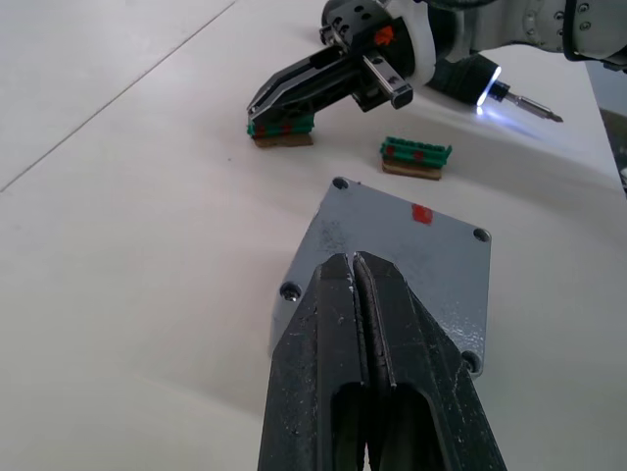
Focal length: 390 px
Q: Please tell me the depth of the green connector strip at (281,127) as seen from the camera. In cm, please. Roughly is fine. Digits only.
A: 24
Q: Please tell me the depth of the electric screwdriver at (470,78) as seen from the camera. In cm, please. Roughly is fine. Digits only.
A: 30
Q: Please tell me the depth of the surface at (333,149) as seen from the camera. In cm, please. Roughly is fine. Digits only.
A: 26
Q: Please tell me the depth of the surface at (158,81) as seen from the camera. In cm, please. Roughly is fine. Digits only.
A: 28
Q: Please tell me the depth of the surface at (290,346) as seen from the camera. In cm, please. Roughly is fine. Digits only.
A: 6
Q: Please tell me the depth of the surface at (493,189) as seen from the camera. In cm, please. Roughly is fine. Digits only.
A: 26
